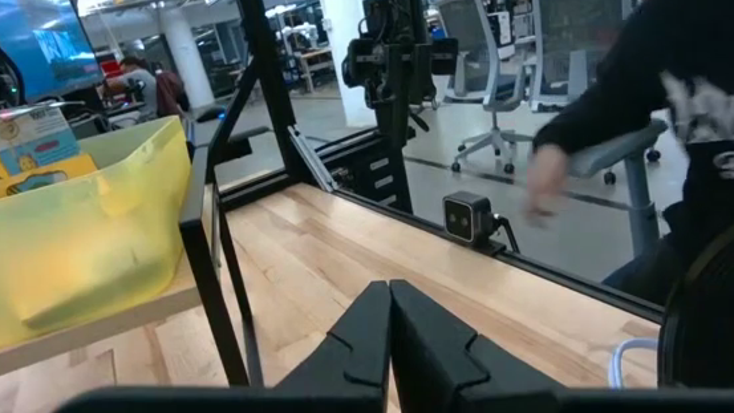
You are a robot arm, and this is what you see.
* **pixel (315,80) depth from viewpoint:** 4397 mm
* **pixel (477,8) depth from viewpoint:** 2546 mm
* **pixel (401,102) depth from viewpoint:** 822 mm
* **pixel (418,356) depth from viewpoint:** 76 mm
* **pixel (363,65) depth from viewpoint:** 802 mm
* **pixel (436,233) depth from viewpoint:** 522 mm
